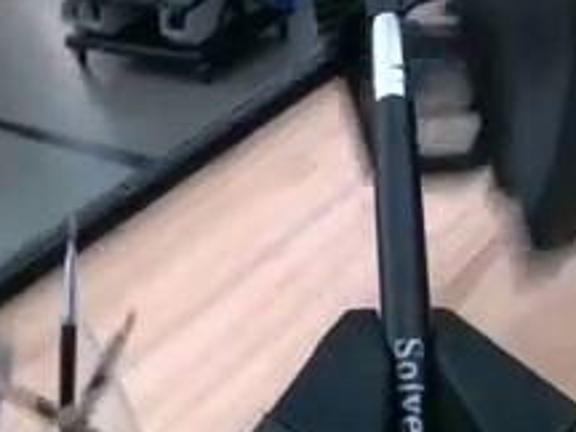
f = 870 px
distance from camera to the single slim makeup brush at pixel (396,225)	10.5 centimeters
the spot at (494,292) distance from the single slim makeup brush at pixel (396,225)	35.0 centimeters
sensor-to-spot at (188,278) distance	52.9 centimeters
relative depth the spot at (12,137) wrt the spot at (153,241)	260.5 centimeters
